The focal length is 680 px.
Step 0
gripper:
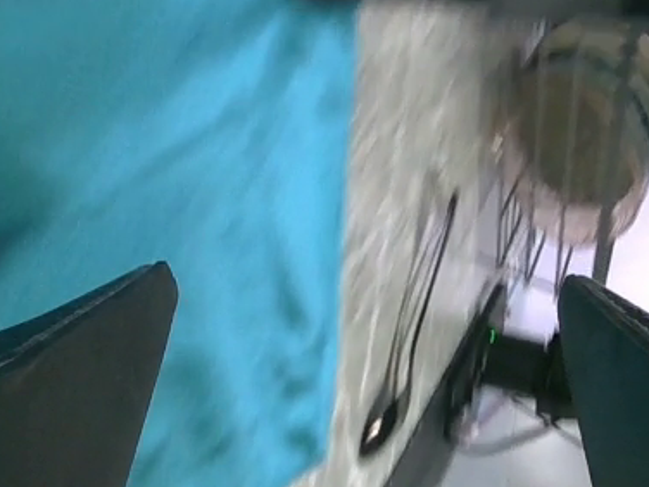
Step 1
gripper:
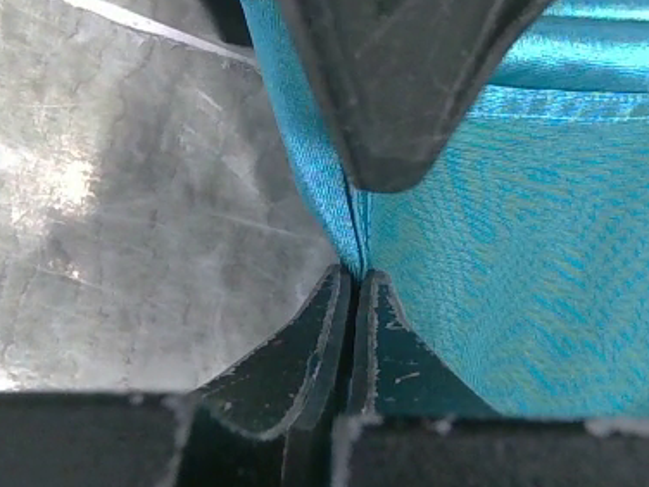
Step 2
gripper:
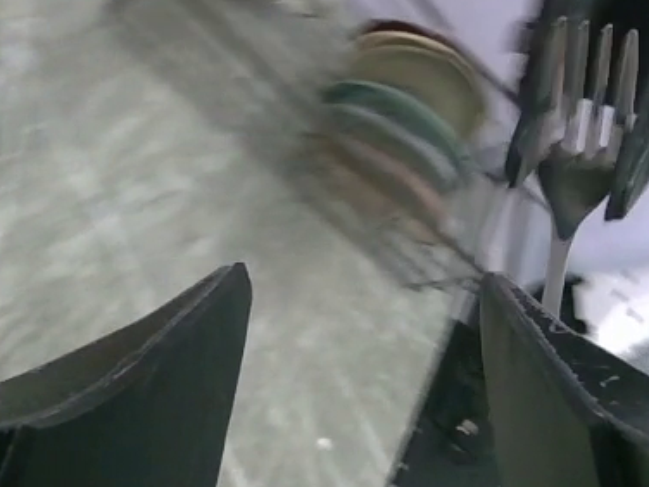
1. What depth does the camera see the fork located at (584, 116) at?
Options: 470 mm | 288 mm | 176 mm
176 mm
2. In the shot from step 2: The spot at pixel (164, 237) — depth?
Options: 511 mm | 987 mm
511 mm
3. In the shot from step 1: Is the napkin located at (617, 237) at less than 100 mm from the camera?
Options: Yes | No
No
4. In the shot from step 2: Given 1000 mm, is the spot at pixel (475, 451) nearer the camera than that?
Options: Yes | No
Yes
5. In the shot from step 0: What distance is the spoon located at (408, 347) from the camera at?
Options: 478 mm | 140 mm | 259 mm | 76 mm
478 mm
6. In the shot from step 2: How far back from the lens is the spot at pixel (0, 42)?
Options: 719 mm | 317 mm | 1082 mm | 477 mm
477 mm
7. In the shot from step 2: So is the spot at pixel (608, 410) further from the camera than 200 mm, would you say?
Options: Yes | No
No
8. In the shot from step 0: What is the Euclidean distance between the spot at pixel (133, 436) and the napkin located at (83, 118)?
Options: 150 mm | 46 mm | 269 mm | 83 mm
83 mm
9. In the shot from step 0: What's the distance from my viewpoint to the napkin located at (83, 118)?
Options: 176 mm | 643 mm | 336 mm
176 mm
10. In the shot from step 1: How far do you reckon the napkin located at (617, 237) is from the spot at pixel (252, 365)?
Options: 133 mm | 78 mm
133 mm
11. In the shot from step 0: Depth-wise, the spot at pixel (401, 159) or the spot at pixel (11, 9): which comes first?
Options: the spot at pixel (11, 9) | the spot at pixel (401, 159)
the spot at pixel (11, 9)
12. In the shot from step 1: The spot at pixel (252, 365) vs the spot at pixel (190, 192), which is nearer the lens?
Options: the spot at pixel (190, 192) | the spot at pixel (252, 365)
the spot at pixel (252, 365)
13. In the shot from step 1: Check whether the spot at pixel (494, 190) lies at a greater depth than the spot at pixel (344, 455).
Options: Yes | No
Yes
